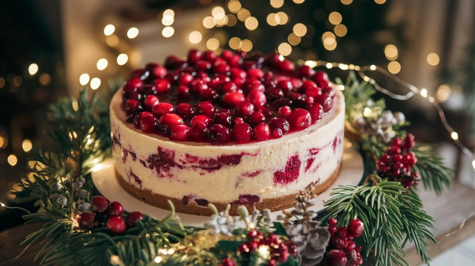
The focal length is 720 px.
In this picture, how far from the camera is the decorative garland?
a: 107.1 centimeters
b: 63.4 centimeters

b

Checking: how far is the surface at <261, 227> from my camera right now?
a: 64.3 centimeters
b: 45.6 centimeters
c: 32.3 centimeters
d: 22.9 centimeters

a

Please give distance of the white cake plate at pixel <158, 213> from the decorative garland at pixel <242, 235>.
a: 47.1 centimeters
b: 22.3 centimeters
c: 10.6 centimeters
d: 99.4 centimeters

c

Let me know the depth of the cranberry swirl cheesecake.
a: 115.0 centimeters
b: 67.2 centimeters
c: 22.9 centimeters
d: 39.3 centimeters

b

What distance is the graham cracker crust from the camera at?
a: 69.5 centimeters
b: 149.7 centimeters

a

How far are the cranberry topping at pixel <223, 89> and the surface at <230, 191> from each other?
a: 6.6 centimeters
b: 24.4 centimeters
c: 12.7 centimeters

c

